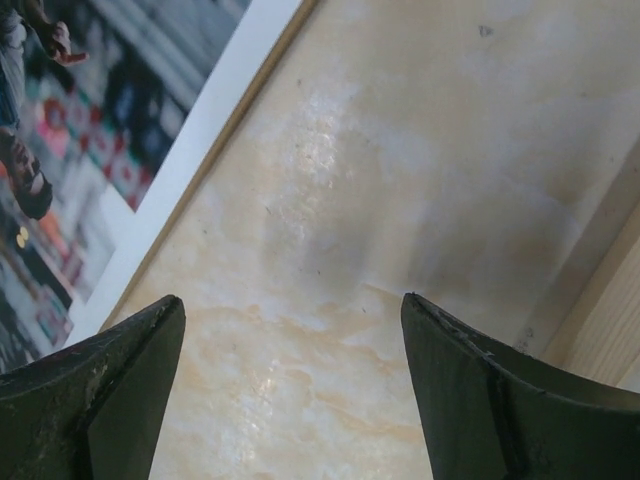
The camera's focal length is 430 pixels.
> Out of the spot at (591,103) and the spot at (149,285), which is closer in?
The spot at (591,103).
> Depth of the spot at (361,178) from the viewer in meters?
0.156 metres.
> Identify whichever of the spot at (469,401) and the spot at (169,457) lies farther from the camera.
The spot at (169,457).
> What's the distance from my viewpoint to the spot at (41,143) in meters?
0.234 metres.
> What distance is the spot at (313,338) from the camera at in meters?
0.183 metres.
